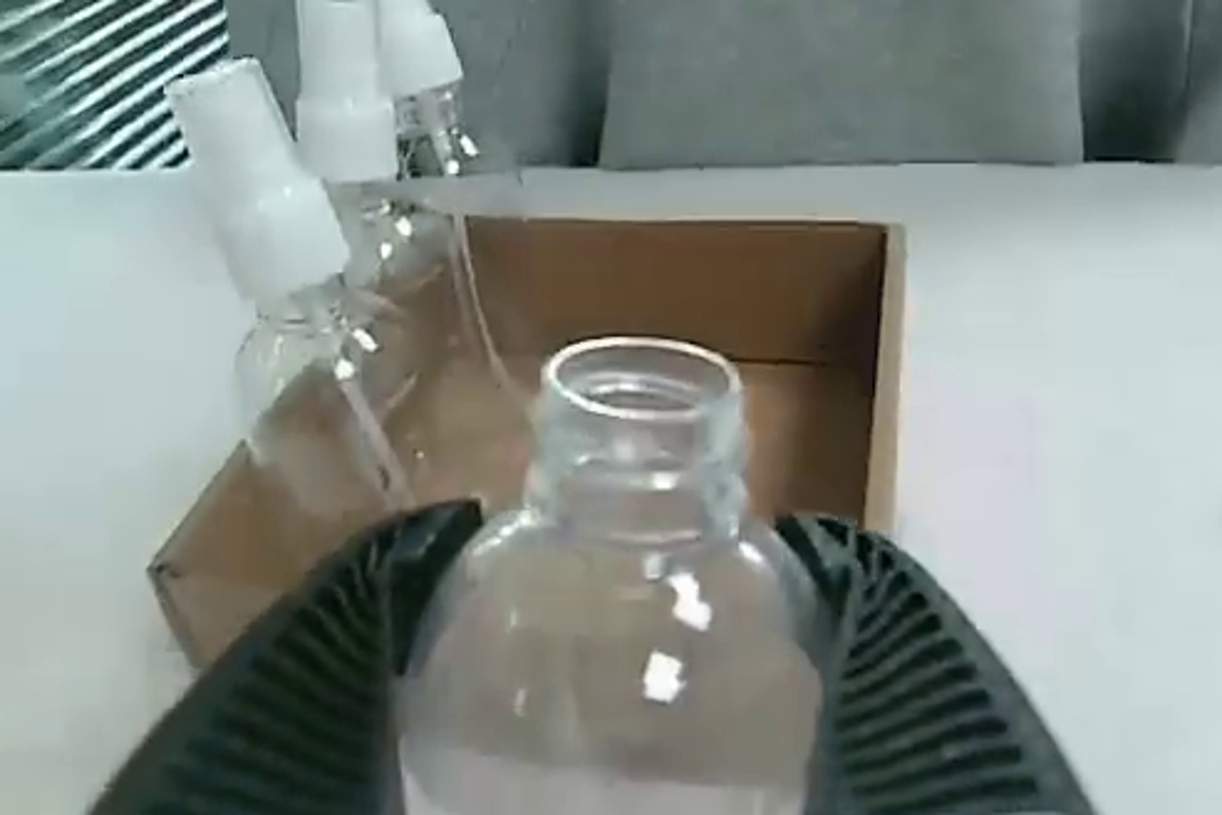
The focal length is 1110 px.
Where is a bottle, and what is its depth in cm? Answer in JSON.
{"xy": [611, 692], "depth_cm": 10.4}
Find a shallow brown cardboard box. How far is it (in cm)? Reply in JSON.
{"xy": [799, 300], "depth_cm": 34.2}
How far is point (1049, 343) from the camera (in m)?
0.358
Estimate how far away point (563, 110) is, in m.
0.501
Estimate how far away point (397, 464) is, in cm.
24.4
